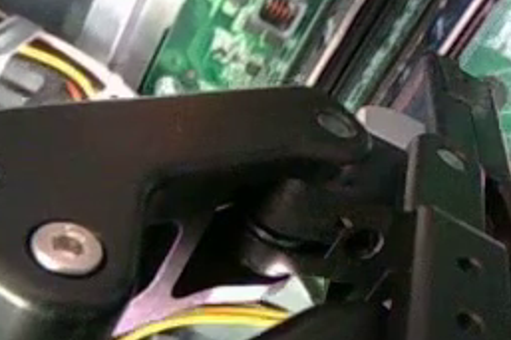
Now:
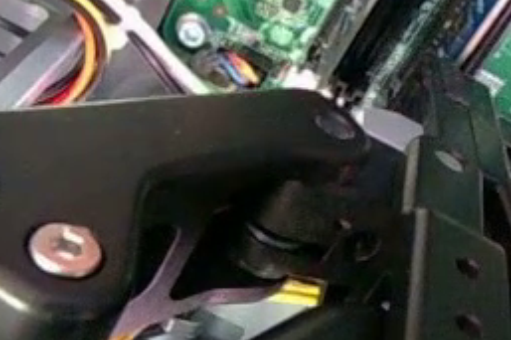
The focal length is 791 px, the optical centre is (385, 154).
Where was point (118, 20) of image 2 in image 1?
[103, 87]
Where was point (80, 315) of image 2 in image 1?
on the gripper
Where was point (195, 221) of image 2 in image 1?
on the gripper
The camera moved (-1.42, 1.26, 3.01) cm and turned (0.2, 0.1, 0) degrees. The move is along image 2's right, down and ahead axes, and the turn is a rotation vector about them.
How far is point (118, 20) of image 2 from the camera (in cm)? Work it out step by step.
Same point in image 1: (103, 87)
Lens distortion: small
Without the rotation = (103, 87) rotated by (-0.2, -0.1, 0) degrees = (102, 90)
Parallax in y = 90 − 20 = 70 px
Pixels from centre = 90 − 154 = -64 px
Depth = (focal length × move down − pixels from centre × move ahead) ÷ parallax = (791 × 1.26 − (-64) × 3.01) ÷ 70 = (996.66 − (-192.64)) ÷ 70 = 1189.3 ÷ 70 = 17.0 cm
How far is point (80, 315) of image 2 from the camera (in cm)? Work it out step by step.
Same point in image 1: it moves with the camera, so can't triangulate
Depth by eye ≈ 7.0 cm
